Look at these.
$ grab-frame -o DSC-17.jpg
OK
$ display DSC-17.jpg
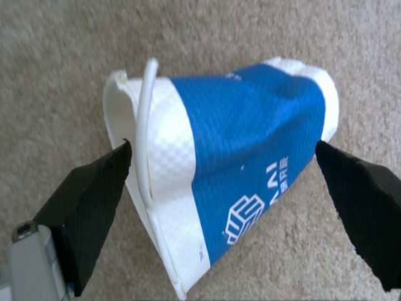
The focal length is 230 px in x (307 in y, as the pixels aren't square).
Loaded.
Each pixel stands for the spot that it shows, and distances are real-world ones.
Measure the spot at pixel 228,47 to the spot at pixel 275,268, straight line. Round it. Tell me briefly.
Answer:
0.13 m or so.
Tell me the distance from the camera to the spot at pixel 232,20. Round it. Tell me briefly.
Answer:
Approximately 0.17 m.
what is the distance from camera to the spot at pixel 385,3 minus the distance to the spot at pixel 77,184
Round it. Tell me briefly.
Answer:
0.14 m more distance.
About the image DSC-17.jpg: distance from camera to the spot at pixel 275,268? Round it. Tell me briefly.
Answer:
Approximately 0.18 m.
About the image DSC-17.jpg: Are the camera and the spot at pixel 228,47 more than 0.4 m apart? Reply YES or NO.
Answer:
NO
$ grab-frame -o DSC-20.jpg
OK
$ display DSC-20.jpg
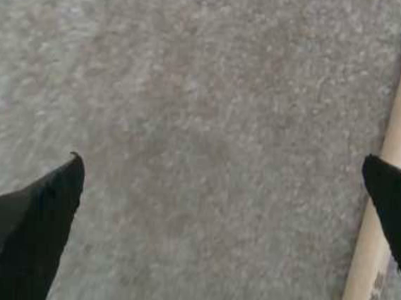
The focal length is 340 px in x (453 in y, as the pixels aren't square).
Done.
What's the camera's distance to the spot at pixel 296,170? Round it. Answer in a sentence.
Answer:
The camera is 0.18 m from the spot at pixel 296,170.
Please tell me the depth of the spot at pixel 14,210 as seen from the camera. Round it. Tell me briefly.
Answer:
About 0.08 m.
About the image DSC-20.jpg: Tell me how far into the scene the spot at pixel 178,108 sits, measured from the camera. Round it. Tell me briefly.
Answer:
Roughly 0.18 m from the viewpoint.
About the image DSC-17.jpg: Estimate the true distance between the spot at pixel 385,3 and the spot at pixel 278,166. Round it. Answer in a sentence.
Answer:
That's roughly 0.20 m.
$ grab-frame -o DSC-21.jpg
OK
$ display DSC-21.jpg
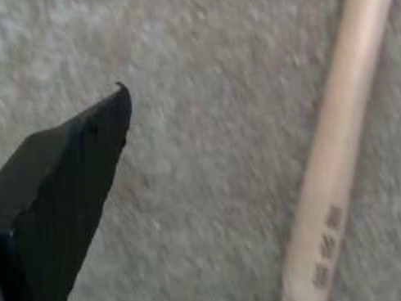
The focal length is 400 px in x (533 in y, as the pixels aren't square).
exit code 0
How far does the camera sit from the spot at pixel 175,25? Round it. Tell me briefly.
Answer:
0.14 m from the camera.
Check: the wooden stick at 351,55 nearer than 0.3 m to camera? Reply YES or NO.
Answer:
YES
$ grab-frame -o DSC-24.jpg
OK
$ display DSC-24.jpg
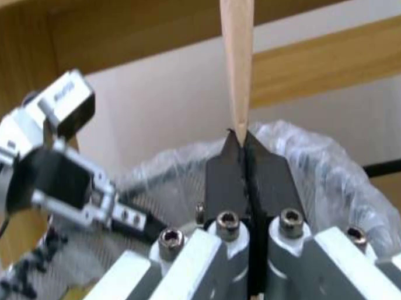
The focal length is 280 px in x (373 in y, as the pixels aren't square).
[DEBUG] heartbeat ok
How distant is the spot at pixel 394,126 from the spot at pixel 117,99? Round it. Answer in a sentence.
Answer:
It comes to 1.22 m.
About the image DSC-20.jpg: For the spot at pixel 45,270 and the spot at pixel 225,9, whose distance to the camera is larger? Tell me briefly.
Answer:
Probably the spot at pixel 225,9.
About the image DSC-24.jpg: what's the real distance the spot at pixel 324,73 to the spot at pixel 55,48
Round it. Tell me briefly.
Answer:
Close to 0.87 m.
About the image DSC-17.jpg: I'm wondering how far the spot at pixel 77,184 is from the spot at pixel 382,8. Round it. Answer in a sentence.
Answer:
I get 0.29 m.
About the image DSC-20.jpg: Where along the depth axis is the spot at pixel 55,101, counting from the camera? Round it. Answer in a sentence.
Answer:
It's roughly 0.19 m from the lens.
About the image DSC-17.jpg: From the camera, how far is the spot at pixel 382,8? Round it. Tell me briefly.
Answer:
Estimated at 0.22 m.
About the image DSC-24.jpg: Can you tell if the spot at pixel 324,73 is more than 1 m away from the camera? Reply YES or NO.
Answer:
NO
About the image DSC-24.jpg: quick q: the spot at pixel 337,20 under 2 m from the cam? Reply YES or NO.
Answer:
YES
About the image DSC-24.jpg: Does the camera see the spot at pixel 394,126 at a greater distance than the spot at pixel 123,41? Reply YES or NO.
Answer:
YES
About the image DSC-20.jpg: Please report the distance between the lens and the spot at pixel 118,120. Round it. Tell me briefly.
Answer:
Maybe 0.18 m.
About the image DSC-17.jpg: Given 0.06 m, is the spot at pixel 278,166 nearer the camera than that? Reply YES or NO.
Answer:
NO
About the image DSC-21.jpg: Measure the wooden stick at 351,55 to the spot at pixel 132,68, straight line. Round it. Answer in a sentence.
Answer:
The distance is about 0.08 m.
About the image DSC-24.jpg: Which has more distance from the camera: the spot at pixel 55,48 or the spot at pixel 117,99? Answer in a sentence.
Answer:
The spot at pixel 117,99 sits farther back.
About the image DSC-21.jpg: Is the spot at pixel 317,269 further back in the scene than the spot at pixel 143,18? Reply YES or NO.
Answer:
NO
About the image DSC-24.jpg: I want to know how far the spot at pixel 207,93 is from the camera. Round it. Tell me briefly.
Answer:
Depth: 1.23 m.
